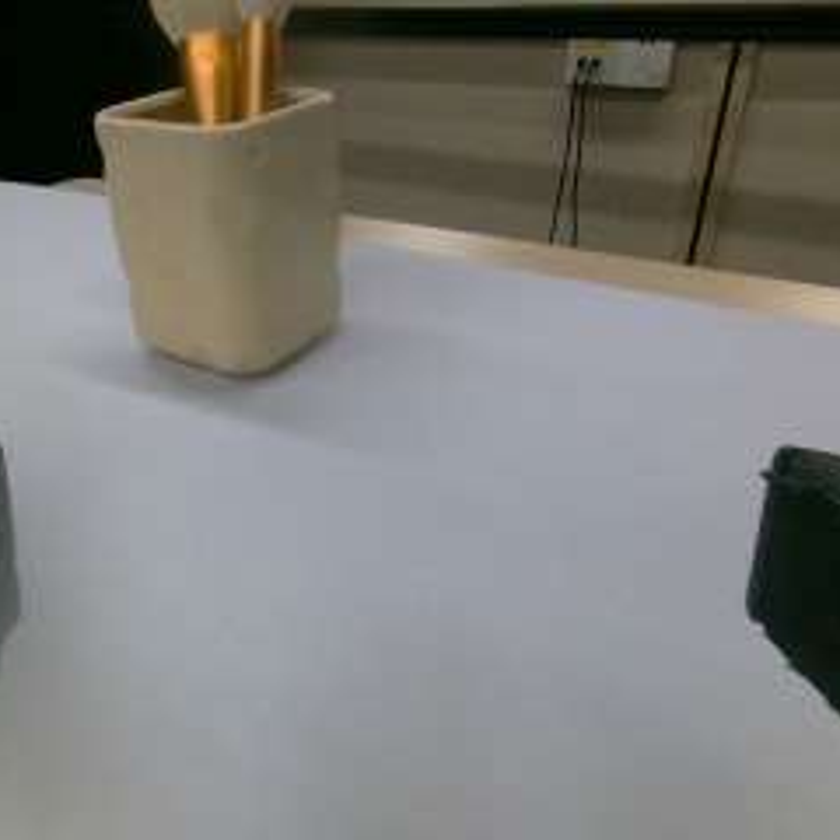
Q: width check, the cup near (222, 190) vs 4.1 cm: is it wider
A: Yes.
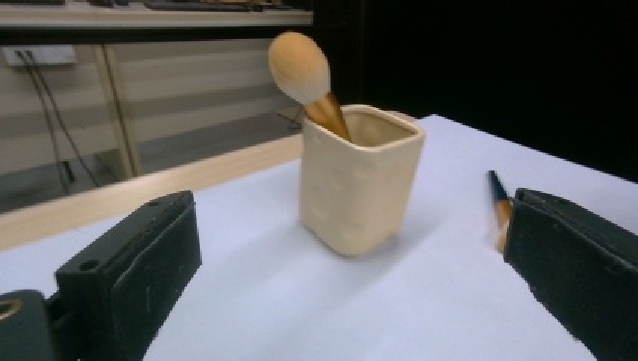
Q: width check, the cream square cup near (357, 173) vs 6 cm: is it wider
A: Yes.
